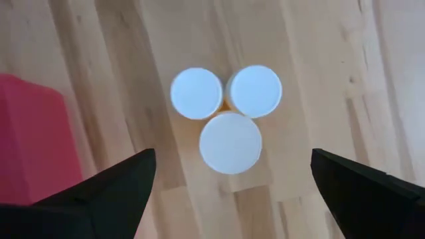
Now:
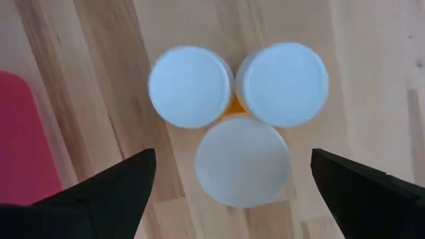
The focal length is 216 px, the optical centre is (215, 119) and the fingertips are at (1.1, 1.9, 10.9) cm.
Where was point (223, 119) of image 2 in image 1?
[217, 114]
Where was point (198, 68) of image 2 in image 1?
[203, 81]
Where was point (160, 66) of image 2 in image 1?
[178, 80]
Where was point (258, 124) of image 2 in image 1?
[241, 117]
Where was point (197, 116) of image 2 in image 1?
[201, 111]
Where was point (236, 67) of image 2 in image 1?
[225, 81]
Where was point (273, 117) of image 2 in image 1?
[250, 111]
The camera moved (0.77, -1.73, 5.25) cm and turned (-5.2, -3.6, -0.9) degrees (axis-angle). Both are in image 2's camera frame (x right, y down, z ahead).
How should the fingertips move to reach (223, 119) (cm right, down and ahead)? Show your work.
Same point in image 1: (217, 114)
Lens distortion: small
Corrected for the turn = (217, 114) rotated by (5.2, 3.6, 0.9) degrees = (231, 94)
Parallax in y = 94 - 119 = -25 px
Pixels from centre = 94 - 119 = -25 px
Depth = (focal length * move down - pixels from centre * move ahead) / parallax = (216 * (-1.73) - (-25) * 5.25) / (-25) = (-373.68 - (-131.25)) / (-25) = -242.43 / (-25) = 9.7 cm
Right of the camera = (x - centre x) * depth / focal length = (223 - 215) * 9.7 / 216 = 0.4 cm
Down from the camera = (y - centre y) * depth / focal length = (119 - 119) * 9.7 / 216 = 0.0 cm
From the fingertips = (right, down, depth) - fingertips = (0.4, 0.0, 9.7) - (1.1, 1.9, 10.9) = (-0.7, -1.9, -1.2) cm
Between the fingers? no
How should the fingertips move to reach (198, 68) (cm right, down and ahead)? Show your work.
Same point in image 1: (203, 81)
Lens distortion: small
Corrected for the turn = (203, 81) rotated by (5.2, 3.6, 0.9) degrees = (217, 60)
Parallax in x = 217 - 198 = 19 px
Pixels from centre = 217 - 215 = 2 px
Depth = (focal length * move right - pixels from centre * move ahead) / parallax = (216 * 0.77 - 2 * 5.25) / 19 = (166.32 - 10.5) / 19 = 155.82 / 19 = 8.2 cm
Right of the camera = (x - centre x) * depth / focal length = (198 - 215) * 8.2 / 216 = -0.6 cm
Down from the camera = (y - centre y) * depth / focal length = (68 - 119) * 8.2 / 216 = -1.9 cm
From the fingertips = (right, down, depth) - fingertips = (-0.6, -1.9, 8.2) - (1.1, 1.9, 10.9) = (-1.7, -3.8, -2.7) cm
Between the fingers? no
